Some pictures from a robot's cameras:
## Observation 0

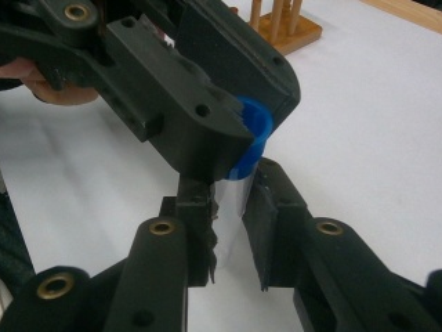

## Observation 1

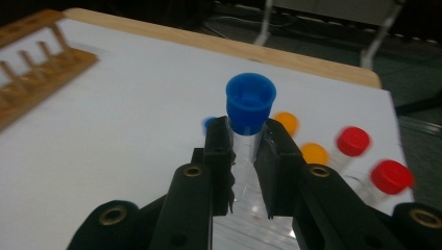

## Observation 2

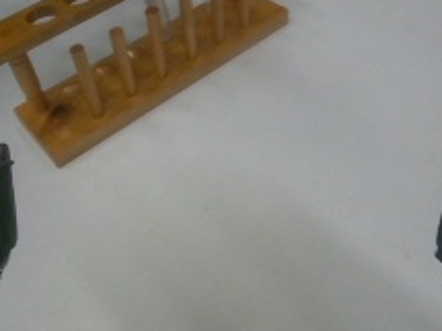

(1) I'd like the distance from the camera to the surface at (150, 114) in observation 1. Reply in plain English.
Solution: From the lens, the surface at (150, 114) in observation 1 is about 344 millimetres away.
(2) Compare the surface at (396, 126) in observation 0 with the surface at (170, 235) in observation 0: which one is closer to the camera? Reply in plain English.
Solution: Between the surface at (396, 126) in observation 0 and the surface at (170, 235) in observation 0, the one closer to the camera is the surface at (170, 235) in observation 0.
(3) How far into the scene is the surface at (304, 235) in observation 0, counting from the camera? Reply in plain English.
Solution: The surface at (304, 235) in observation 0 appears at a camera distance of 73 millimetres.
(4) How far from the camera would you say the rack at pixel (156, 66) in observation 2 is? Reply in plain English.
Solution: The camera sees the rack at pixel (156, 66) in observation 2 at a depth of 337 millimetres.
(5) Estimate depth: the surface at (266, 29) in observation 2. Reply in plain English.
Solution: The range from the camera to the surface at (266, 29) in observation 2 is 386 millimetres.
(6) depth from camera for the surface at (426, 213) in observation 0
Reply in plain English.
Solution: The surface at (426, 213) in observation 0 appears at a camera distance of 238 millimetres.
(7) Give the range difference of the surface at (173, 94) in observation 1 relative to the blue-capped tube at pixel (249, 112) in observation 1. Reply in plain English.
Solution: The depth of the surface at (173, 94) in observation 1 minus the depth of the blue-capped tube at pixel (249, 112) in observation 1 comes out to 310 millimetres.
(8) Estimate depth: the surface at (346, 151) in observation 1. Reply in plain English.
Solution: The depth at the surface at (346, 151) in observation 1 is 159 millimetres.
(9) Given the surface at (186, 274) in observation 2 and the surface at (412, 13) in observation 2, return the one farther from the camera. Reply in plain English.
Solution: Looking at the surface at (186, 274) in observation 2 and the surface at (412, 13) in observation 2, the one further back is the surface at (412, 13) in observation 2.
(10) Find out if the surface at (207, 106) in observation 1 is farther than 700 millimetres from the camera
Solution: No.
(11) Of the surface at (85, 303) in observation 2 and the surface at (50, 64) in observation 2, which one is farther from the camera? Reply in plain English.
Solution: Measured from the camera, the farther of the surface at (50, 64) in observation 2 and the surface at (85, 303) in observation 2 is the surface at (50, 64) in observation 2.
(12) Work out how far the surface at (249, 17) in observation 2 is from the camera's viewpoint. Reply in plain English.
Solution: Looking through the camera, the surface at (249, 17) in observation 2 is about 387 millimetres away.
